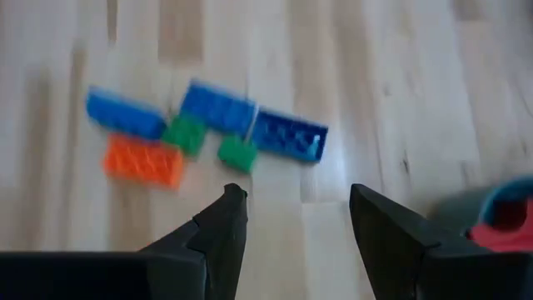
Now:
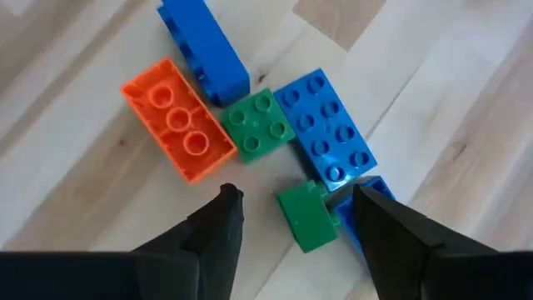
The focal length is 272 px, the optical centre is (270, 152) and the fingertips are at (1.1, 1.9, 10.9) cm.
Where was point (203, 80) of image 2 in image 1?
[139, 131]
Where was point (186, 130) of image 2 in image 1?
[149, 160]
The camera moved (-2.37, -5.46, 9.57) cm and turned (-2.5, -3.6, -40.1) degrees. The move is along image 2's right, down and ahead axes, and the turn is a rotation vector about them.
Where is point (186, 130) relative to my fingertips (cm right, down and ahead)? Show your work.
In image 1: (149, 160)
Lens distortion: small
With the camera's turn undone = (149, 160) rotated by (2.5, 3.6, 40.1) degrees = (194, 76)
Shift in y = 76 - 130 = -54 px
Pixels from centre = 76 - 152 = -76 px
Depth = (focal length × move down - pixels from centre × move ahead) / shift = (272 × (-5.46) - (-76) × 9.57) / (-54) = (-1485.12 - (-727.32)) / (-54) = -757.8 / (-54) = 14.0 cm
Right of the camera = (x - centre x) × depth / focal length = (186 - 270) × 14.0 / 272 = -4.3 cm
Down from the camera = (y - centre y) × depth / focal length = (130 - 152) × 14.0 / 272 = -1.1 cm
From the fingertips = (right, down, depth) - fingertips = (-4.3, -1.1, 14.0) - (1.1, 1.9, 10.9) = (-5.4, -3.0, 3.1) cm
Between the fingers? no
